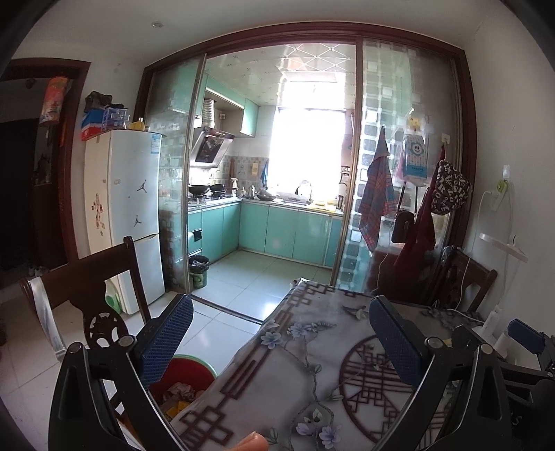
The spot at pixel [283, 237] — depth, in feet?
9.6

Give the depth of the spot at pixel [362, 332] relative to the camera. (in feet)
1.9

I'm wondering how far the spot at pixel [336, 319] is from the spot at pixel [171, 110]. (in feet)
6.5

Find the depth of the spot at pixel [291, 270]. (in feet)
8.8

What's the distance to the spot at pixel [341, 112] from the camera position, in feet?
9.0

